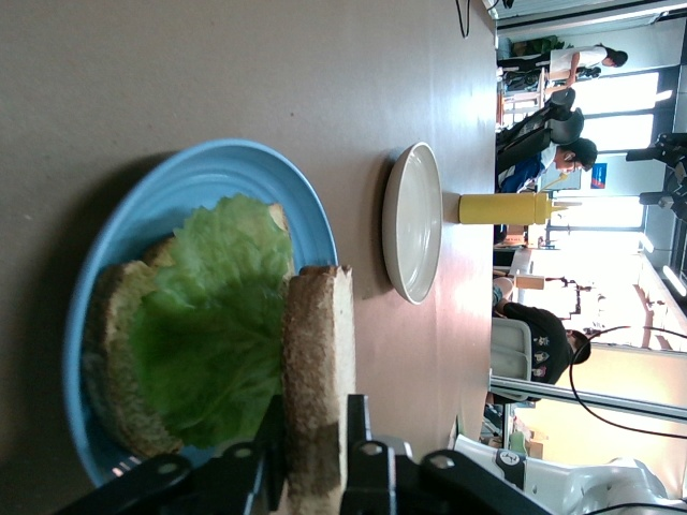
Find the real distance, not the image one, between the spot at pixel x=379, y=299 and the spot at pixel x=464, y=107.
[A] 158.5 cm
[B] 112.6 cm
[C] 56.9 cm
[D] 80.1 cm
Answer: [C]
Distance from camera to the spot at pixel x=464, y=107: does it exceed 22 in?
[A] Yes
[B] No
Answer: [A]
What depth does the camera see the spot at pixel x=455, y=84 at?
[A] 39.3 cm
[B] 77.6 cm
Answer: [B]
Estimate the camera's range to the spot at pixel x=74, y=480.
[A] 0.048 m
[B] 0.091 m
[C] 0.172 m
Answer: [C]
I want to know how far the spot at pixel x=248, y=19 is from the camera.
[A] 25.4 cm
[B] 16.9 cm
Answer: [A]
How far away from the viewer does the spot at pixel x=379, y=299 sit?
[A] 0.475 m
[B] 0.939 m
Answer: [A]
